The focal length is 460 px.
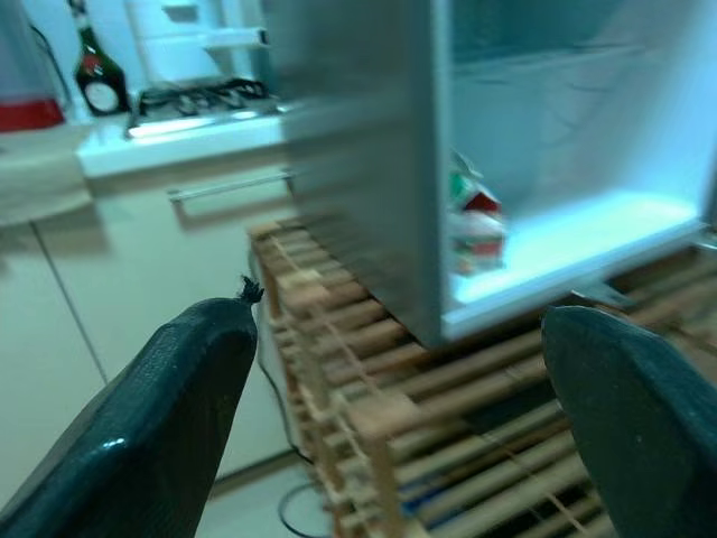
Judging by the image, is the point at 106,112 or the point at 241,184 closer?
the point at 241,184

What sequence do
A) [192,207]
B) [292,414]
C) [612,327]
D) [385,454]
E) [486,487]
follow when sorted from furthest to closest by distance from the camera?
[292,414] → [192,207] → [486,487] → [385,454] → [612,327]

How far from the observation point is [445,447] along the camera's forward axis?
21.86 inches

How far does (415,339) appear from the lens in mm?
469

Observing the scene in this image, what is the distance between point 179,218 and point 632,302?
62.8 cm

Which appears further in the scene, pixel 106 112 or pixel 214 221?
pixel 106 112

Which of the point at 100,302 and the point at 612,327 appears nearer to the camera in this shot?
the point at 612,327

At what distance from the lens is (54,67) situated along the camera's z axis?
964mm

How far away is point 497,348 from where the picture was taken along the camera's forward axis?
0.433 m

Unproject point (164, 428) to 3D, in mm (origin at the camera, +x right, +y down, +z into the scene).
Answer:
(-26, 21, 61)

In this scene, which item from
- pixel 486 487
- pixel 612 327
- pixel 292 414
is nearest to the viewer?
pixel 612 327

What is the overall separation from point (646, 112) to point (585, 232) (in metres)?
0.166

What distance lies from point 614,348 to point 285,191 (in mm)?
723

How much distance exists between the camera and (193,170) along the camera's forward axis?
69.3cm

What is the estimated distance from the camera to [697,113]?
49.7 cm

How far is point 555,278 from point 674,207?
217 mm

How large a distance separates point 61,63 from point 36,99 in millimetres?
164

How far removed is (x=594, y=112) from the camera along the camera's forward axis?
60.4cm

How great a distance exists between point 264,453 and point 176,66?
2.682 feet

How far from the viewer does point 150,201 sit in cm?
68.7

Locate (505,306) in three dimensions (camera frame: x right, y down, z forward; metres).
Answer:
(0.142, 0.035, 0.449)

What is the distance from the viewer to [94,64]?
94.6cm

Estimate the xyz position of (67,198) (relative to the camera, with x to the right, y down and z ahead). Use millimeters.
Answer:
(-401, -98, 621)
